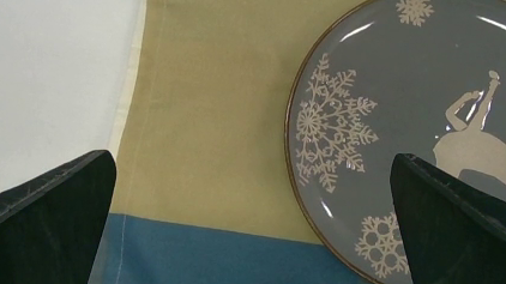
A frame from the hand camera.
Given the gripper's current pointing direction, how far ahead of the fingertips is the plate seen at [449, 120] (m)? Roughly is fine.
Approximately 0.12m

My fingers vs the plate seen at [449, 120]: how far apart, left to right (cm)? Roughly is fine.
13cm to the right

